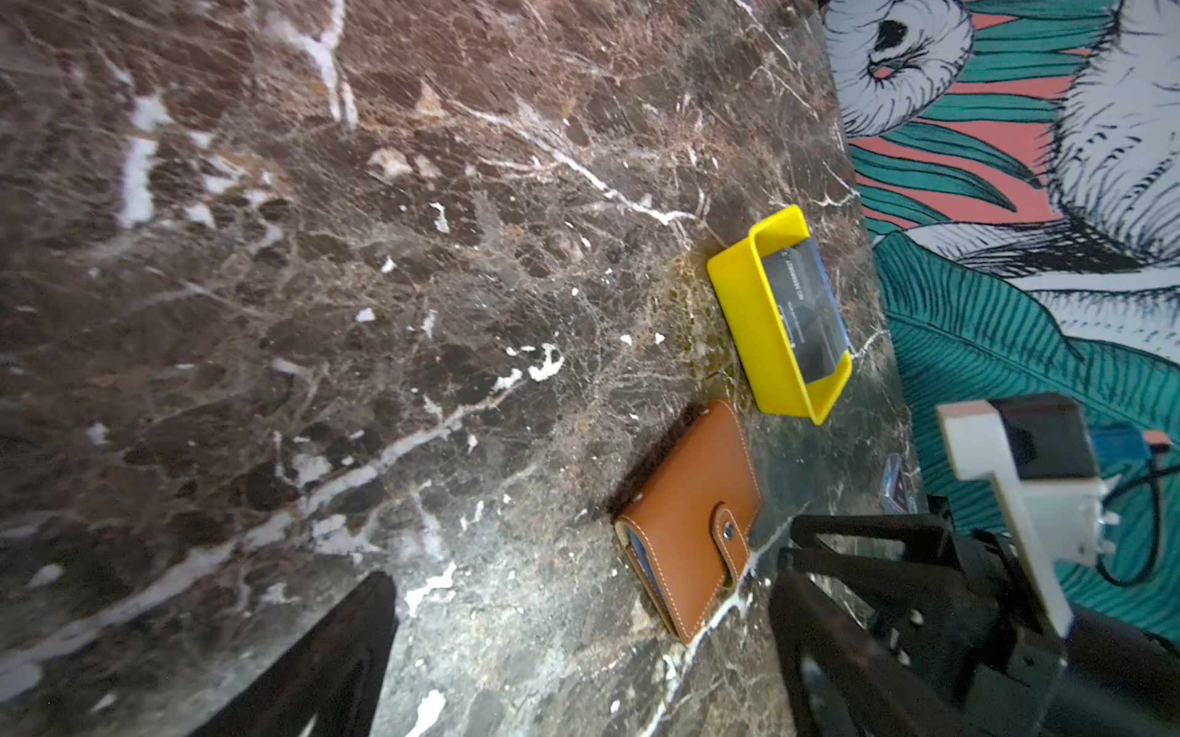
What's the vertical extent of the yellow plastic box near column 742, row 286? About 3.9 cm.
